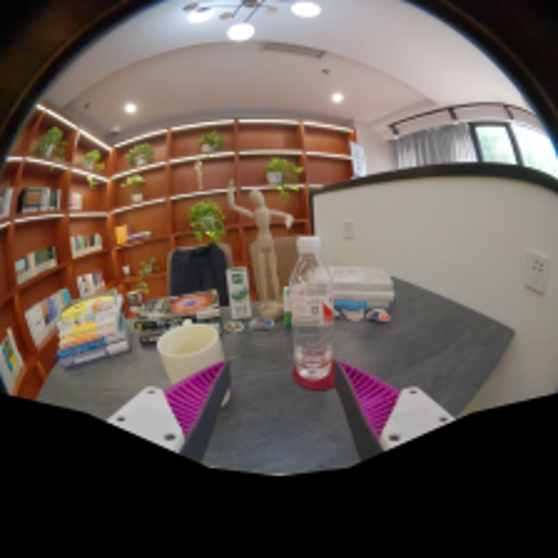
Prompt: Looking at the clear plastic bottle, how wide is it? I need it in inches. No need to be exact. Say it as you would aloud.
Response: Two inches.

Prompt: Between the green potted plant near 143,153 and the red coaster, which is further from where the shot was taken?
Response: The green potted plant.

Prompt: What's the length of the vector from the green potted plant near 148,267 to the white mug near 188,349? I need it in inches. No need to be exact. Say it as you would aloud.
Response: Ninety-five inches.

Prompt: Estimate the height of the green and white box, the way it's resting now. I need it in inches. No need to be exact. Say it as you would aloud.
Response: Five inches.

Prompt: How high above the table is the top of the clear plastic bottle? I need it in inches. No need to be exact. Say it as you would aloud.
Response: Nine inches.

